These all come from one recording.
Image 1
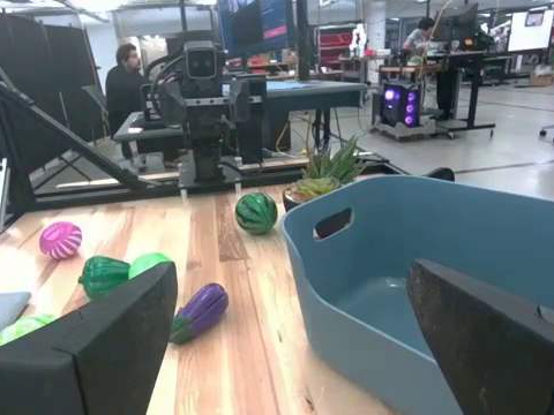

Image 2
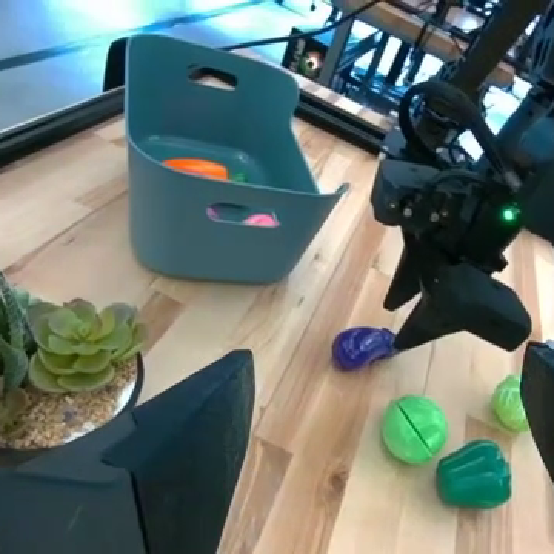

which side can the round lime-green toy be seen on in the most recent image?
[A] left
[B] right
[B] right
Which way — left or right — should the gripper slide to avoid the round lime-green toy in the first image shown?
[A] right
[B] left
[A] right
